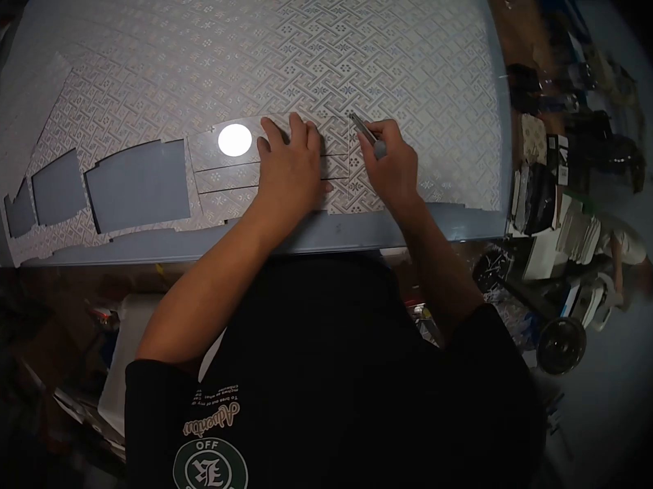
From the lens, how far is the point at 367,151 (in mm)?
356

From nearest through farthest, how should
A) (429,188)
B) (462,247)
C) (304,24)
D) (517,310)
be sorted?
(304,24)
(429,188)
(462,247)
(517,310)

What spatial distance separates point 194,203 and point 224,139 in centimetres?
127.0

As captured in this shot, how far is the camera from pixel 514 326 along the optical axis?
1.883 metres

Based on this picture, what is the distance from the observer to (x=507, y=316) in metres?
1.838

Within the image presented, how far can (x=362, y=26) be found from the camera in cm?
31.5

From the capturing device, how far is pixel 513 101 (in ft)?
1.288

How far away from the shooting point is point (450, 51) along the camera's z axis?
0.343 meters

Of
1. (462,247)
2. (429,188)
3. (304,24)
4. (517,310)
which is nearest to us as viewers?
(304,24)

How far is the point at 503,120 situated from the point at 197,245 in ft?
2.283

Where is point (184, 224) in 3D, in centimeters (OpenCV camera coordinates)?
(-25.4, -3.5, 39.9)

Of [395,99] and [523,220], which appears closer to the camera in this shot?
[395,99]

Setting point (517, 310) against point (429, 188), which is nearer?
point (429, 188)

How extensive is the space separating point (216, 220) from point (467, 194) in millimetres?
490

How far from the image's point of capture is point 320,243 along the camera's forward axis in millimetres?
456

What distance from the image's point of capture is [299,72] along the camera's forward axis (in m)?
0.339

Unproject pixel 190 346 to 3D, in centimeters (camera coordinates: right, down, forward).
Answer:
(-14.8, 11.4, 23.1)

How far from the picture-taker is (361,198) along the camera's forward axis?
1.412 feet

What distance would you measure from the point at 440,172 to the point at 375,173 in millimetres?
170

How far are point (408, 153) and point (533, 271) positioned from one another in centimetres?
140.2

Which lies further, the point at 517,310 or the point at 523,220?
the point at 517,310

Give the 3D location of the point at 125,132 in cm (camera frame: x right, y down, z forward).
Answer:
(-37.0, -21.0, 31.9)

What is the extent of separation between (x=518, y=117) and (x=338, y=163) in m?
0.475
